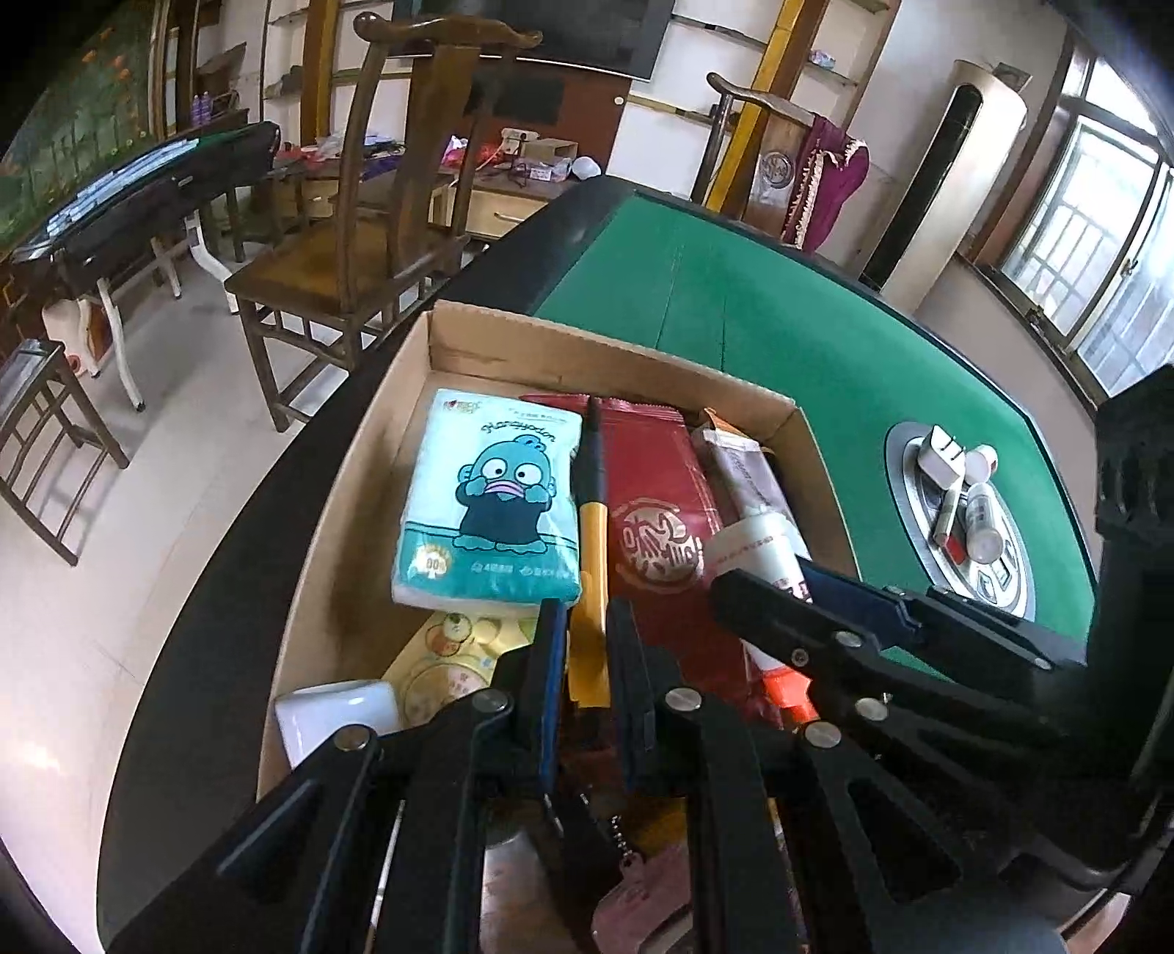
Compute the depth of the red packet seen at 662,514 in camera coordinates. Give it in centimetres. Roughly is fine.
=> Approximately 17 cm.
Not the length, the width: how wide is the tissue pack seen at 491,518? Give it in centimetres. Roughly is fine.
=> Approximately 5 cm.
